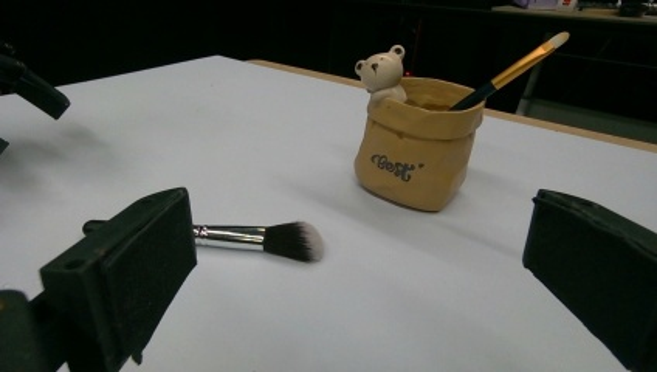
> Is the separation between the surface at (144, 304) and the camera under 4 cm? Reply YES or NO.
NO.
